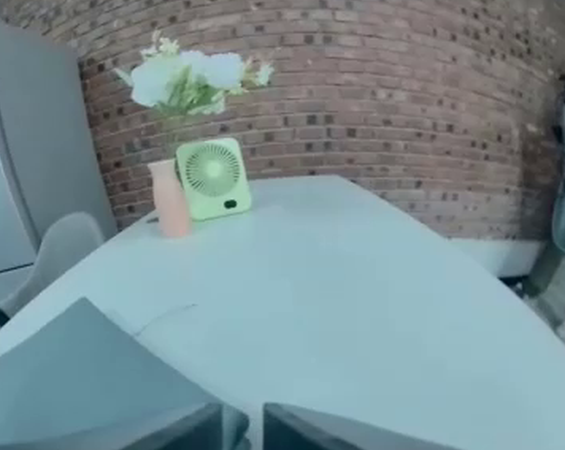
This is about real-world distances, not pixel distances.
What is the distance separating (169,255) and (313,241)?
215mm

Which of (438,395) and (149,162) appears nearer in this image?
(438,395)

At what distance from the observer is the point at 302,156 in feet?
3.687

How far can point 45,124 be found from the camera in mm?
610

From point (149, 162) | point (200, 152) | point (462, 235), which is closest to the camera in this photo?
point (200, 152)

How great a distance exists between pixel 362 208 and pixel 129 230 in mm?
513

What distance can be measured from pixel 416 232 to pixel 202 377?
380 millimetres

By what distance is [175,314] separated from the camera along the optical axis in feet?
0.662

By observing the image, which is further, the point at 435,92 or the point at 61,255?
the point at 435,92

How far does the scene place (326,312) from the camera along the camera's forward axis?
20.3 centimetres

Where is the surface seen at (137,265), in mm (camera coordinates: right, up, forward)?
(-212, -52, 309)

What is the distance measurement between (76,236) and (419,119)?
1.453 m

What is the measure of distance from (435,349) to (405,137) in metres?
1.208

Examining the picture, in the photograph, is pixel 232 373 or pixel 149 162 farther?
pixel 149 162

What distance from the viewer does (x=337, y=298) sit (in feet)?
0.733

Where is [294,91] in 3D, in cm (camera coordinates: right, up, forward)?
(6.2, 58.5, 103.5)

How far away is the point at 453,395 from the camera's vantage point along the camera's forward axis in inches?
4.68

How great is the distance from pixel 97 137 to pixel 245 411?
133.8 centimetres

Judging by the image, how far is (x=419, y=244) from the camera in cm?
33.6

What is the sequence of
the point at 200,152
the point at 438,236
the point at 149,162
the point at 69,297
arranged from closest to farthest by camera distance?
the point at 69,297, the point at 438,236, the point at 200,152, the point at 149,162

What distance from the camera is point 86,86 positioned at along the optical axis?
89.0cm

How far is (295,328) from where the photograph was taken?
0.185 meters

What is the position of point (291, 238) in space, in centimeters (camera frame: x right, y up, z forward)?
(1.3, -2.0, 36.6)
